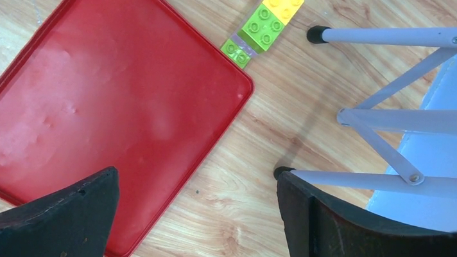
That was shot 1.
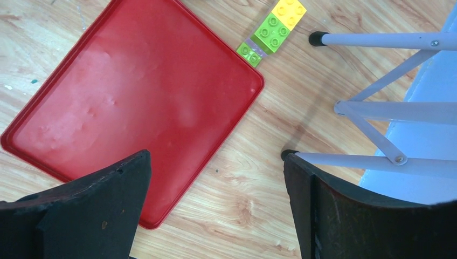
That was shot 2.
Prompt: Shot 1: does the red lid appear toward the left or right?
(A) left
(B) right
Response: (A) left

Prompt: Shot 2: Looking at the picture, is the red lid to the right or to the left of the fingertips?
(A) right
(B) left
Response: (B) left

